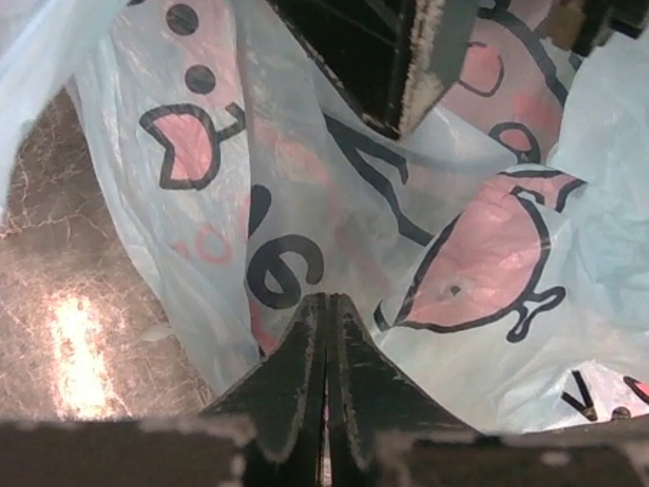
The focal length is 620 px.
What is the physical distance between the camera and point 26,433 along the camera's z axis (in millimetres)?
34

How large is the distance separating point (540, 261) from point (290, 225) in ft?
0.217

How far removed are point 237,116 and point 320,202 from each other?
3.2 cm

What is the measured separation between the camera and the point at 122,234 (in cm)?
17.1

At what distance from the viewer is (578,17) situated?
0.109 m

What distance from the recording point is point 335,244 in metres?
0.167

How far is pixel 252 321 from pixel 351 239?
0.036 metres

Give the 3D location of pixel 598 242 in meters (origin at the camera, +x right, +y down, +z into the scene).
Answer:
(0.073, 0.000, 0.165)

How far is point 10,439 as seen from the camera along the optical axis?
3.4 centimetres

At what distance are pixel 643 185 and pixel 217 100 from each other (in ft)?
0.398

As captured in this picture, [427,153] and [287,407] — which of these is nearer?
[287,407]

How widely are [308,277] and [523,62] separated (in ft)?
0.271

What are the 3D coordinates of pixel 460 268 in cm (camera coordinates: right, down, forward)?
(3.5, 0.6, 15.8)

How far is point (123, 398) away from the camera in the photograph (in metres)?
0.178

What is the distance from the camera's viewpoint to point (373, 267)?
0.543ft

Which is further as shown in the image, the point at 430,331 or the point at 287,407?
the point at 430,331

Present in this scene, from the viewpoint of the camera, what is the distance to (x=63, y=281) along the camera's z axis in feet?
0.578

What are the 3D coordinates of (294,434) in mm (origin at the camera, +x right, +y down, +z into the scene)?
(-4, 22, 73)

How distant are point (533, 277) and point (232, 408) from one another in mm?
99

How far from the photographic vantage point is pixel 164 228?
0.557 ft
